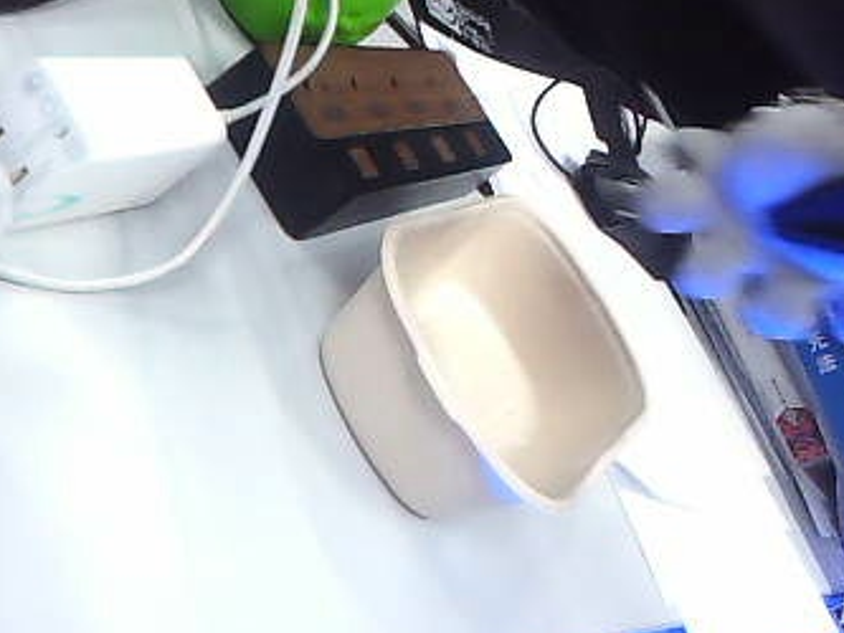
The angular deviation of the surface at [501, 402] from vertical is 88°.
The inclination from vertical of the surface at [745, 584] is 88°.
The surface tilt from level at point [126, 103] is 3°.
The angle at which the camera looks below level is 26°.
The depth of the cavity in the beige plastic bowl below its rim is 4.8 cm.
